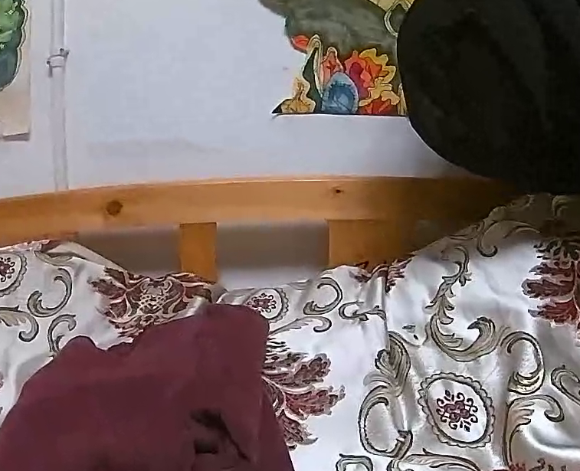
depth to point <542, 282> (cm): 53.1
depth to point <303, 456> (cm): 43.5
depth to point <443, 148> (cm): 55.9
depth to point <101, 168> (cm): 79.6
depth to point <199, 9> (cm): 77.6
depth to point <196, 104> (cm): 79.3
